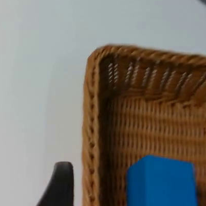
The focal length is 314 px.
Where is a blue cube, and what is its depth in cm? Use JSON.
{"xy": [161, 184], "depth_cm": 32.1}
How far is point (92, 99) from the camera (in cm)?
35.8
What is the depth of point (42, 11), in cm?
51.1
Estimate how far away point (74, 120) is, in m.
0.417
